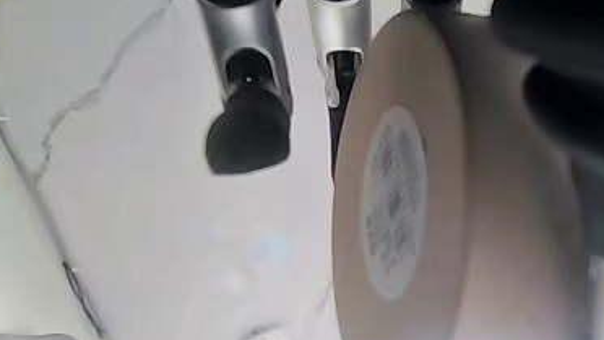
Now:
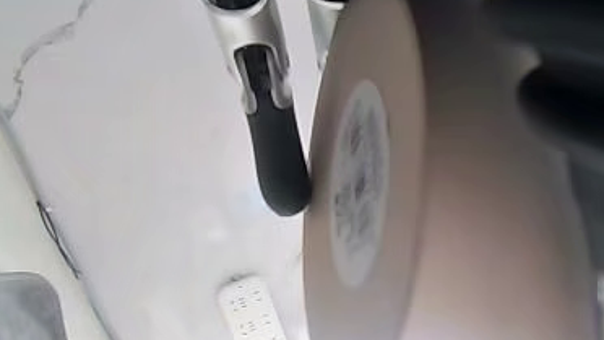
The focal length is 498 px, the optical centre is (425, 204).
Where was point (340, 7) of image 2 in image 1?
on the gripper
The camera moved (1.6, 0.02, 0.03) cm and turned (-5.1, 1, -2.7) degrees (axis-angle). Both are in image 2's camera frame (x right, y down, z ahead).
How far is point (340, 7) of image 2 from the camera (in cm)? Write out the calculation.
In image 1: it moves with the camera, so can't triangulate
Depth by eye: about 12.5 cm
